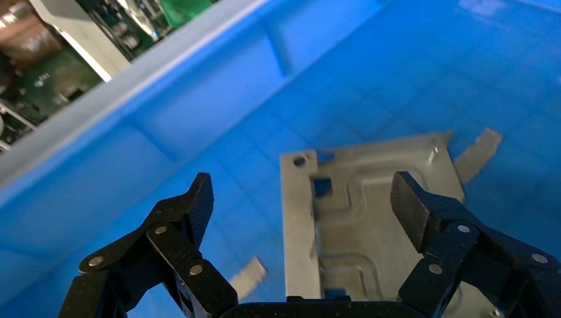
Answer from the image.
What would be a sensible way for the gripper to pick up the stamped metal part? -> Grip it by its edges
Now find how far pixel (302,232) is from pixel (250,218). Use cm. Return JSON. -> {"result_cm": 4.9}
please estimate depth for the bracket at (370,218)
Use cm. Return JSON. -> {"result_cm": 20.5}
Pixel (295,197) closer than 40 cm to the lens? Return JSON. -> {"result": true}
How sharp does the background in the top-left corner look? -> It looks blurry and out of focus.
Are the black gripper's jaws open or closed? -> Open
